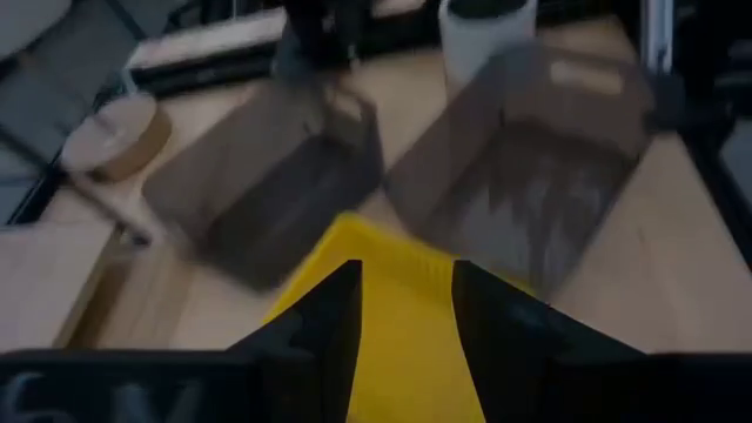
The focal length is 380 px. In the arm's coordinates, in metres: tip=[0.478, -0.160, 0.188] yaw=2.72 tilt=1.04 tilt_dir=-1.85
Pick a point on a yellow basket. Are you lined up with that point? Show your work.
Yellow basket: at (414, 388)
Spot straight below the gripper: (460, 417)
Error right in the image ≈ -0.030 m
Error up in the image ≈ 0.020 m
Image right, in the arm's axes = (cos(yaw), sin(yaw)) = (cos(2.72), sin(2.72)) = (-0.912, 0.409)
Image up, in the arm's axes = (-sin(yaw), cos(yaw)) = (-0.409, -0.912)
Move = error right × image right + error up × image up = -0.030 × (-0.912, 0.409) + 0.020 × (-0.409, -0.912) = (0.019, -0.031) m
Goal = tip + move = (0.478, -0.160) + (0.019, -0.031) = (0.497, -0.191) m
Distance to move = √(0.019² + (-0.031)²) = 0.036 m
Lined up (within 0.02 m)? 0.036 ≥ 0.02, so no
